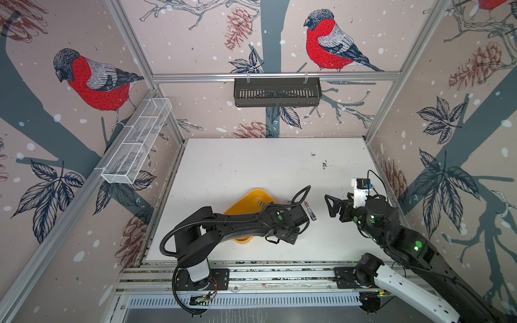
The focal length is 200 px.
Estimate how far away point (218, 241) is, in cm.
42.7
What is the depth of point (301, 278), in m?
0.763
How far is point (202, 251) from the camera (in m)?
0.427
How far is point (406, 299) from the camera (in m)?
0.567
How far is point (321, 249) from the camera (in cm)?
82.4
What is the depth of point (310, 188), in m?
0.693
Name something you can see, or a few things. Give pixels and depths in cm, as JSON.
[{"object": "white wire mesh shelf", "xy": [124, 163], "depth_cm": 72.2}, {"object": "aluminium mounting rail", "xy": [137, 278], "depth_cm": 76.6}]
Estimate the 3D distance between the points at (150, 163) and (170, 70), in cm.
46.1
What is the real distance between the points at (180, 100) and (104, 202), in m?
0.609
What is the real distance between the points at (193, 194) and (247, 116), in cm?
52.6
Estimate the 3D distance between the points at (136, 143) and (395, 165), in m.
1.215
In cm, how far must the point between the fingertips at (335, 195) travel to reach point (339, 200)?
10.4
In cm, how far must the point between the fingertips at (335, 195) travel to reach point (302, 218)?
15.8
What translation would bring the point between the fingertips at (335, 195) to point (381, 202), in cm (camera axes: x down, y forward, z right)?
-2.2, -19.8, 4.6
